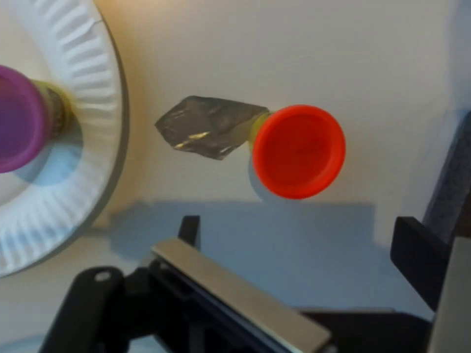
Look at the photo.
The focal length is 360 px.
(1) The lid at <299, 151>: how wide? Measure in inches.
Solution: about 2 in
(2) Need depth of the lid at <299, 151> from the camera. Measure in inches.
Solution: about 8 in
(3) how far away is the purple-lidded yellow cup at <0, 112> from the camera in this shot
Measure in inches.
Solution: about 7 in
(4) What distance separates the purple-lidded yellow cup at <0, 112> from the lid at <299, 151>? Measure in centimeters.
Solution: about 15 cm
